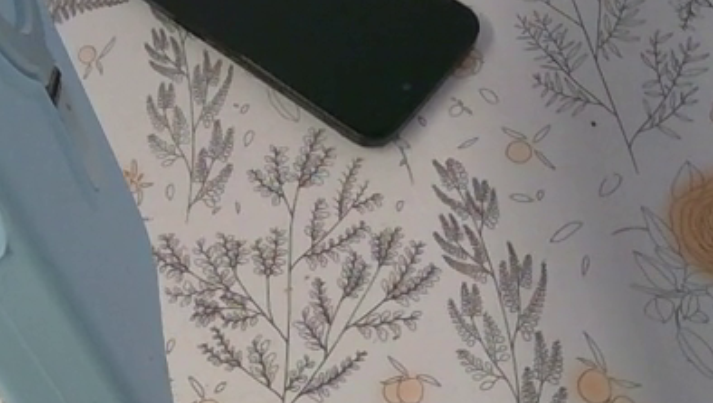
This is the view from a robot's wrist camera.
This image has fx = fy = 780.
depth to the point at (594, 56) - 12.5 in
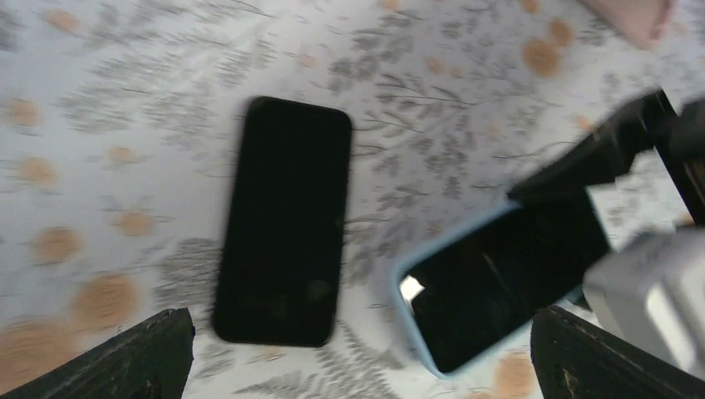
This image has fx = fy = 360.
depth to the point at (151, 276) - 7.7 in
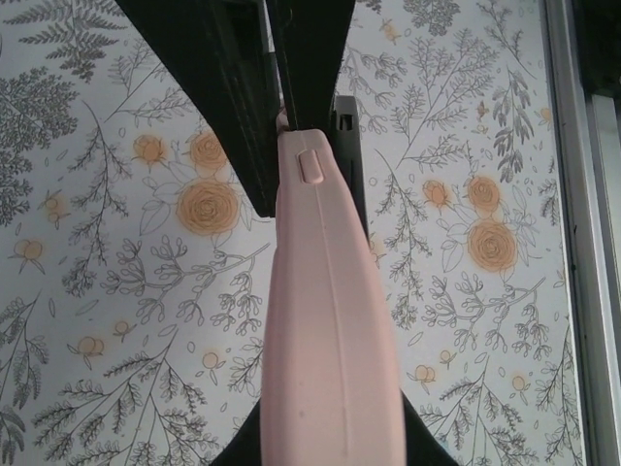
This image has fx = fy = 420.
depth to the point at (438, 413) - 10.4 in
